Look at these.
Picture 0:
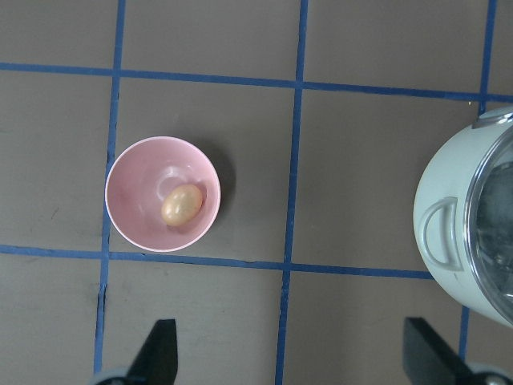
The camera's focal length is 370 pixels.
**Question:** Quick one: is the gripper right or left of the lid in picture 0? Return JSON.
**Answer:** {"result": "left"}

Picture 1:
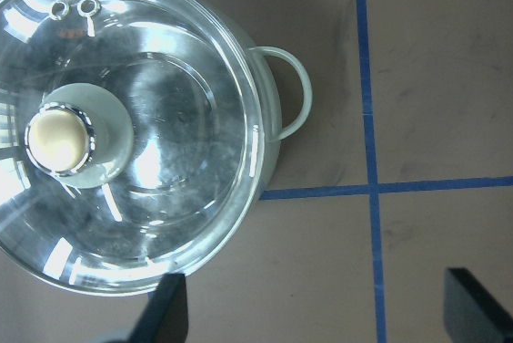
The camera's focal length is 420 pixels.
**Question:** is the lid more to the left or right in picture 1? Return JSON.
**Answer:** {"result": "left"}

